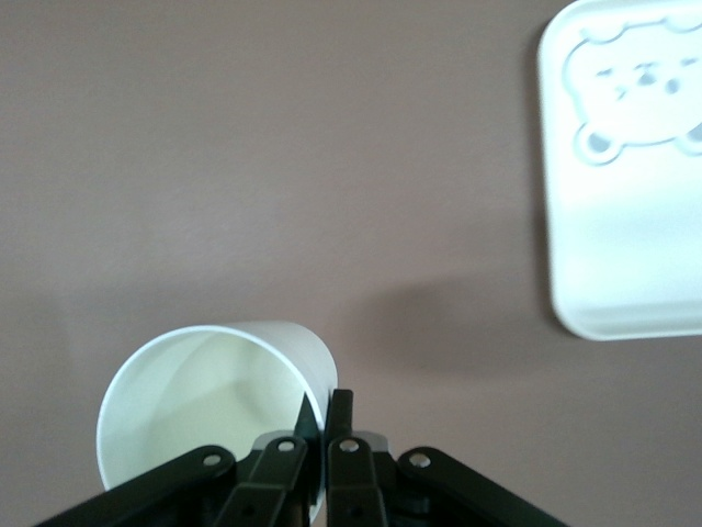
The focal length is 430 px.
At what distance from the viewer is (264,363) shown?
0.209 metres

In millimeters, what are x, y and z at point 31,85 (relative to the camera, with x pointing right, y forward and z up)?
(-249, 326, 141)

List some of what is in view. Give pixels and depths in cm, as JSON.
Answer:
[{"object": "white cup", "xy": [214, 412], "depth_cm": 19.1}]

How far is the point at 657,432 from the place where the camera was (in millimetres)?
297

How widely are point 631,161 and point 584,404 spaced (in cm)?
17.0

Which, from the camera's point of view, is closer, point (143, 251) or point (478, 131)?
point (478, 131)

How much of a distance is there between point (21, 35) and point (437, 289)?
36.8 cm

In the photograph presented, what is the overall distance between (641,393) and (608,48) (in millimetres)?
235

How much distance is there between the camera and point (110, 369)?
0.341m

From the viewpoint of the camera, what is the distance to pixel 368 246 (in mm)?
308

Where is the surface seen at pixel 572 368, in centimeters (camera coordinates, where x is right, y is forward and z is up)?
(15.4, 30.0, -7.1)

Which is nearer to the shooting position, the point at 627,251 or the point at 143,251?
the point at 627,251

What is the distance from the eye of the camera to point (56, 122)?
326mm

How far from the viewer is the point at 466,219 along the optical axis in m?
0.299

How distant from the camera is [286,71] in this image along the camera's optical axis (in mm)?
303

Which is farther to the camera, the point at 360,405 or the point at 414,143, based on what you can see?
the point at 360,405

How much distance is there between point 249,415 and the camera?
0.677ft

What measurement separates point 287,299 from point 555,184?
20.5cm
